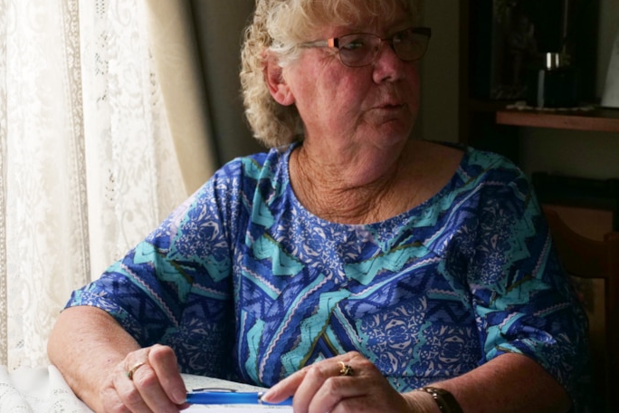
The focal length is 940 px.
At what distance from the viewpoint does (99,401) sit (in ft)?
4.14

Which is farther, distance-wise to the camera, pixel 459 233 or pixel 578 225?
pixel 578 225

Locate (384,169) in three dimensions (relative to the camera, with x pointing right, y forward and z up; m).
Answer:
(0.13, 1.63, 0.06)

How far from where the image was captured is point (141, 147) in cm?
203

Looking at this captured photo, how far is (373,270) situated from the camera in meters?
1.56

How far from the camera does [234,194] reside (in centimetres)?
169

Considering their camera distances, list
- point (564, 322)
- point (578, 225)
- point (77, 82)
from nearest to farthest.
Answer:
point (564, 322) < point (77, 82) < point (578, 225)

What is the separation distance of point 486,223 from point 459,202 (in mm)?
58

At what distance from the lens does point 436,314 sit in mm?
1520

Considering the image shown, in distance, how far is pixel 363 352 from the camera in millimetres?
1534

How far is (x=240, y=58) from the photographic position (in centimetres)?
209

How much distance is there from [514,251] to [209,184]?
56cm

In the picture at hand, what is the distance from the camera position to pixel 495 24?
2.53m

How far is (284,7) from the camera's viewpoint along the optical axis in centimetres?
166

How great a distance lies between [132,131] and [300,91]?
1.64 ft

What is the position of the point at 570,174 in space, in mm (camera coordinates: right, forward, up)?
(759, 2736, 93)

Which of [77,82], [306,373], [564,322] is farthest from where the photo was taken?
[77,82]

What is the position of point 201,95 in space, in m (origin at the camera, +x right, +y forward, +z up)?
(-0.24, 2.05, 0.24)

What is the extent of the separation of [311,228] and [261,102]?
0.31 m

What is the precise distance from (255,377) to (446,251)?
1.29 feet

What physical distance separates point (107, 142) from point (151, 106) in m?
0.16

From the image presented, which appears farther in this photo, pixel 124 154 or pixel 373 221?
pixel 124 154

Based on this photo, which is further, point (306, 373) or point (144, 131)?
point (144, 131)
